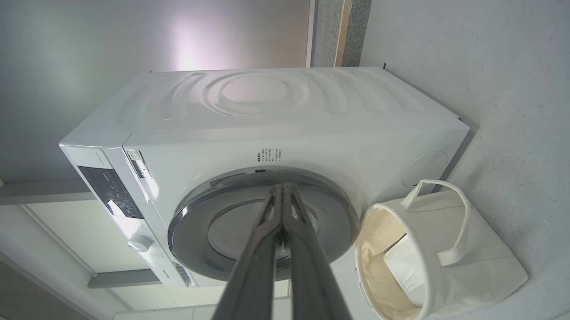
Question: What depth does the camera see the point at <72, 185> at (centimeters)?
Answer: about 131.9 centimeters

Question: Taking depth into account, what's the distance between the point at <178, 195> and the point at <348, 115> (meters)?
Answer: about 0.413 meters

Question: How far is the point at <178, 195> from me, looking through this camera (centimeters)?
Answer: about 47.7 centimeters

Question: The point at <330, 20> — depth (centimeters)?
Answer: about 95.2 centimeters

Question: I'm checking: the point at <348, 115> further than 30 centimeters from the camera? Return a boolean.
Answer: true

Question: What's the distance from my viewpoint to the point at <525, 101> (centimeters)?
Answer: about 36.6 centimeters

